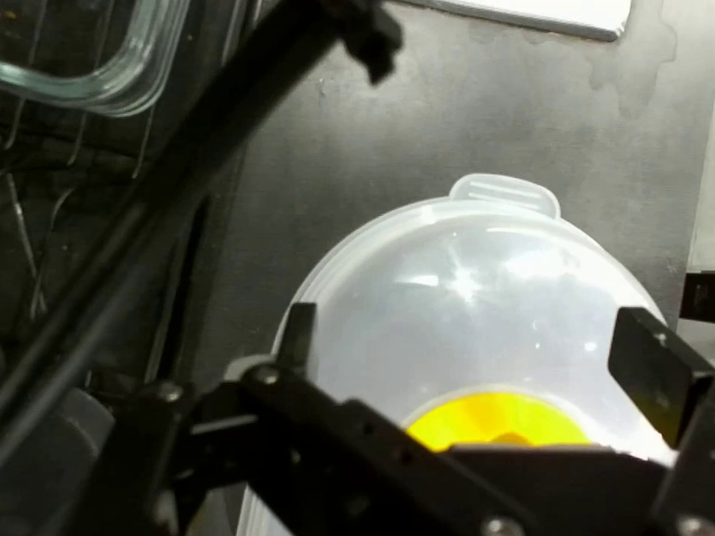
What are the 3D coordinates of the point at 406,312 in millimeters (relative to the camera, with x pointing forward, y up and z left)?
(229, -19, -21)

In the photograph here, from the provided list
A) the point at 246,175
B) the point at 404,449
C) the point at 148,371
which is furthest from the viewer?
the point at 246,175

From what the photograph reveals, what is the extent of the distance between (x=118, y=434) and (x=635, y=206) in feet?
1.02

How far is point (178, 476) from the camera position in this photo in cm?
9.1

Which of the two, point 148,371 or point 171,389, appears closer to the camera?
point 171,389

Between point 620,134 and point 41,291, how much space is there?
327mm

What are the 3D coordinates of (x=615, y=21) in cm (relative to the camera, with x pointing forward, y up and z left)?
(31.8, 14.4, -15.0)

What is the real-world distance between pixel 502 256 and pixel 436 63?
5.75 inches

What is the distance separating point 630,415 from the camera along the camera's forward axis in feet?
0.73

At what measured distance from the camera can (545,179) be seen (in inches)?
12.60

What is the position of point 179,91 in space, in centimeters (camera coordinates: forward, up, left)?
(27.0, 8.6, 8.7)

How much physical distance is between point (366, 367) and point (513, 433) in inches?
2.49

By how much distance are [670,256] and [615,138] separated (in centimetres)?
7.7

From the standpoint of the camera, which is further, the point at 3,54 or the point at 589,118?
the point at 589,118

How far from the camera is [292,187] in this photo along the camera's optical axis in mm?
310

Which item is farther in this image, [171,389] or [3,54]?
[3,54]

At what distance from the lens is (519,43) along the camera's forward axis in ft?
1.05

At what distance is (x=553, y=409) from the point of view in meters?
0.20

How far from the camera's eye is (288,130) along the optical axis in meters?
0.31

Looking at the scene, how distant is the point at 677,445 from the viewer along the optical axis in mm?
130

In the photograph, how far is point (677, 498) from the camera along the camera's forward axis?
0.07 m

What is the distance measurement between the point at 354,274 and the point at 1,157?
18.6 cm

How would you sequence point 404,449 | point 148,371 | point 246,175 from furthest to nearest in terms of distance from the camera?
1. point 246,175
2. point 148,371
3. point 404,449
